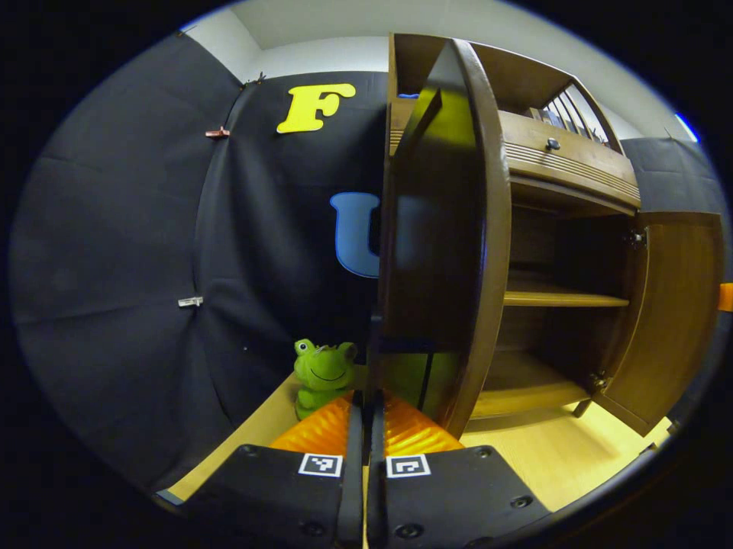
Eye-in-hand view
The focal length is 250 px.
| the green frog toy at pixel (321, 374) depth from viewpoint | 20 inches |
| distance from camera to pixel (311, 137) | 31 inches |
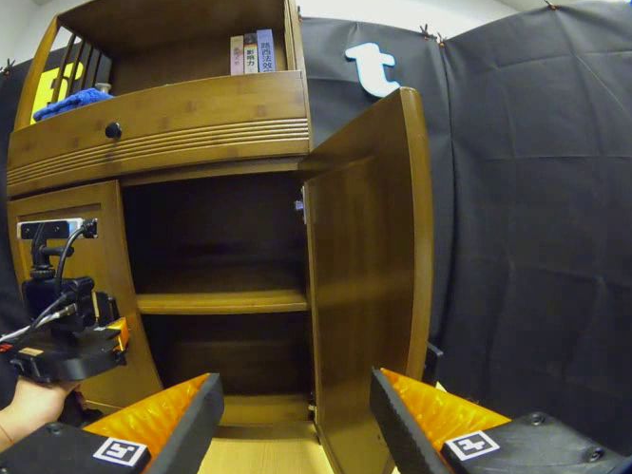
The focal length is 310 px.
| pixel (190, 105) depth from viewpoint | 15 inches |
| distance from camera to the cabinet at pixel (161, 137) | 15 inches |
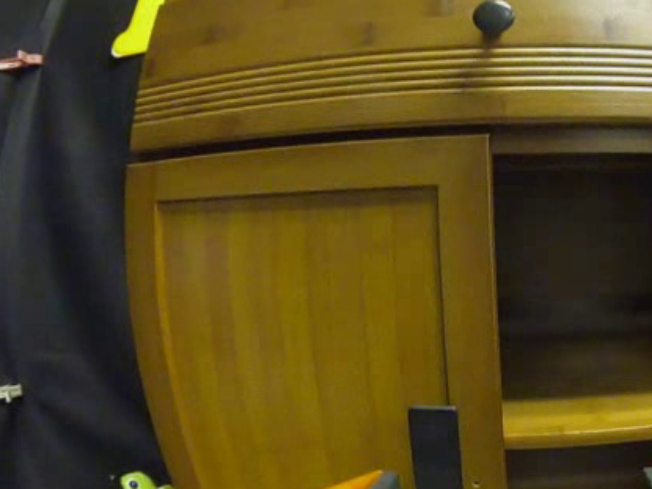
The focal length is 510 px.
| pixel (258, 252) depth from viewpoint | 14 inches |
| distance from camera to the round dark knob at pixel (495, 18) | 11 inches |
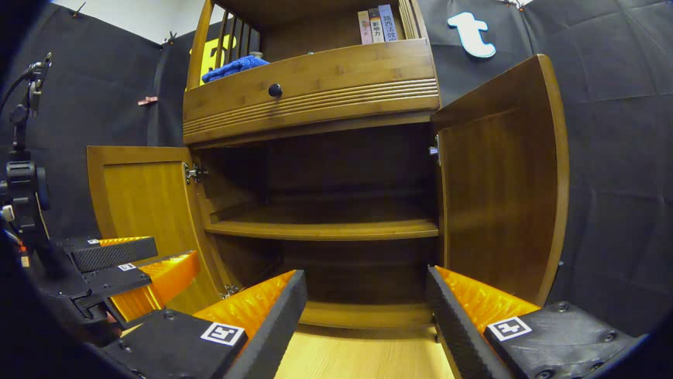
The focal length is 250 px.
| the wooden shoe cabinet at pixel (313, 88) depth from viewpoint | 16 inches |
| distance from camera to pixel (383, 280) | 30 inches |
